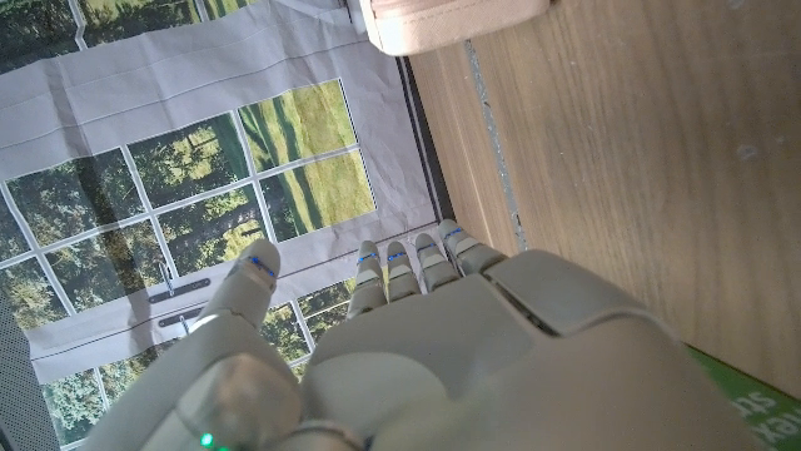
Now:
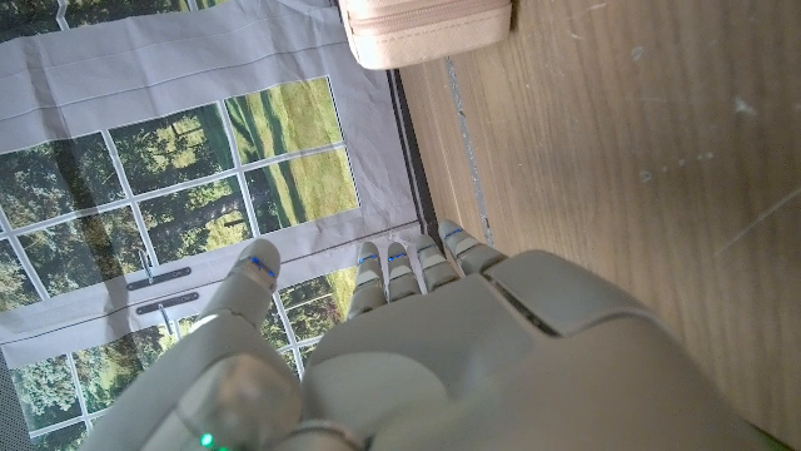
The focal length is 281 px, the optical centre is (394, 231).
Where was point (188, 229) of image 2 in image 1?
[206, 240]
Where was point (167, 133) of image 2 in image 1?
[182, 145]
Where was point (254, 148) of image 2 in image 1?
[268, 155]
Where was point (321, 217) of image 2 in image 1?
[337, 222]
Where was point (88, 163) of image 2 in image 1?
[108, 179]
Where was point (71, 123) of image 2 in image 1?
[92, 140]
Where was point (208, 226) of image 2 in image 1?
[225, 236]
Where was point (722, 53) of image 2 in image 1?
out of view
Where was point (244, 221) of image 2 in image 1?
[261, 229]
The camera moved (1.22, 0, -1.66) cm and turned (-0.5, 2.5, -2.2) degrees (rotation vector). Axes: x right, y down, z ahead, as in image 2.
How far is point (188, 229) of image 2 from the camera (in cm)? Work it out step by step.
Match in image 1: (206, 240)
Lens distortion: small
With the camera's turn undone = (206, 240) rotated by (0.5, -2.5, 2.2) degrees = (188, 230)
Shift in y = 230 − 229 = 1 px, too small to triangulate
Depth by eye ≈ 51.3 cm
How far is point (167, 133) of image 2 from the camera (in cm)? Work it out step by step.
Match in image 1: (182, 145)
Lens distortion: small
With the camera's turn undone = (182, 145) rotated by (0.5, -2.5, 2.2) degrees = (165, 131)
Shift in x = 165 − 167 = -2 px, too small to triangulate
Depth by eye ≈ 49.3 cm
